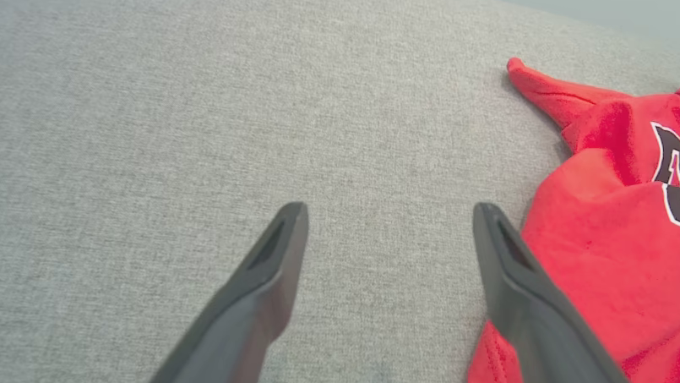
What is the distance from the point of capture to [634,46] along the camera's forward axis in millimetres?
397

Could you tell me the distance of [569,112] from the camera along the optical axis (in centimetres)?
26.1

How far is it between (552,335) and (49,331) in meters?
0.187

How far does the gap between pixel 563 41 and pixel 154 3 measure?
34.3 centimetres

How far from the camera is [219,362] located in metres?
0.068

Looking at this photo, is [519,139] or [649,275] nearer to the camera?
[649,275]

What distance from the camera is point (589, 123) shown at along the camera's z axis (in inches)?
9.61

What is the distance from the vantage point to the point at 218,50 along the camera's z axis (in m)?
0.273

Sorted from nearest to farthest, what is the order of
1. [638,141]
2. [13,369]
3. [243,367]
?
[243,367]
[13,369]
[638,141]

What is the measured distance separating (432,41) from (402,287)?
210 millimetres

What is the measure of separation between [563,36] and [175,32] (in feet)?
1.108

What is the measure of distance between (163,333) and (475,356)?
13.4 centimetres

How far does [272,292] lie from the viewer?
0.270 feet

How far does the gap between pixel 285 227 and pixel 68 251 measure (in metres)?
0.141

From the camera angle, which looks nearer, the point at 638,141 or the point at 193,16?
the point at 638,141

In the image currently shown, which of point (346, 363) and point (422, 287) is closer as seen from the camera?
point (346, 363)

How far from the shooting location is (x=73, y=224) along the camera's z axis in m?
0.194

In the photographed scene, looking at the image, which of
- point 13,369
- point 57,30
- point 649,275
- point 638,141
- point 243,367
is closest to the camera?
point 243,367

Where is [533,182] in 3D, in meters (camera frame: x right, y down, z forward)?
(0.120, -0.006, 0.245)

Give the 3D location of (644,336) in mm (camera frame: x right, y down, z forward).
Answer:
(139, 67, 174)

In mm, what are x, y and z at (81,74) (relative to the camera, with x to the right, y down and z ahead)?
(-148, -67, 245)

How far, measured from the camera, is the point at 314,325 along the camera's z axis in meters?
0.184

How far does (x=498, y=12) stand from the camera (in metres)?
0.386
